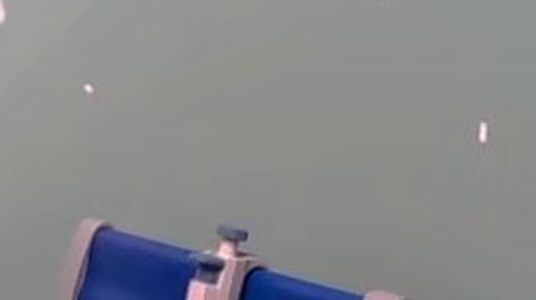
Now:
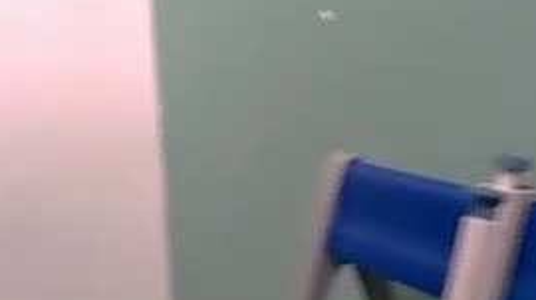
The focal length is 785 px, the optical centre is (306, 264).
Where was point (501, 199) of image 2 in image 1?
[222, 265]
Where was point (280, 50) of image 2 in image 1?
[44, 117]
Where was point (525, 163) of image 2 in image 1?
[241, 234]
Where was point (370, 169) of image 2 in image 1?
[115, 235]
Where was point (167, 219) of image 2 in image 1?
out of view
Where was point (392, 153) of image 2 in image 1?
[147, 220]
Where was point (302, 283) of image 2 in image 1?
out of view
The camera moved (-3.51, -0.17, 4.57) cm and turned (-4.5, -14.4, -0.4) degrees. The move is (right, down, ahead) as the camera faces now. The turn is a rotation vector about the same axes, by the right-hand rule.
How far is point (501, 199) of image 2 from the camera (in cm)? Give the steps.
Same point in image 1: (222, 265)
Lens distortion: small
Without the rotation = (222, 265) rotated by (4.5, 14.4, 0.4) degrees = (421, 203)
Disparity in x = 421 - 501 = -80 px
Pixels from centre = 421 - 306 = 115 px
Depth = (focal length × move right - pixels from centre × move ahead) / disparity = (785 × (-3.51) - 115 × 4.57) / (-80) = (-2755.35 - 525.55) / (-80) = -3280.9 / (-80) = 41.0 cm
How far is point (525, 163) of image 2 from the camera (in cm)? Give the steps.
Same point in image 1: (241, 234)
Lens distortion: small
Without the rotation = (241, 234) rotated by (4.5, 14.4, 0.4) degrees = (440, 171)
Disparity in x = 440 - 525 = -85 px
Pixels from centre = 440 - 306 = 134 px
Depth = (focal length × move right - pixels from centre × move ahead) / disparity = (785 × (-3.51) - 134 × 4.57) / (-85) = (-2755.35 - 612.38) / (-85) = -3367.73 / (-85) = 39.6 cm
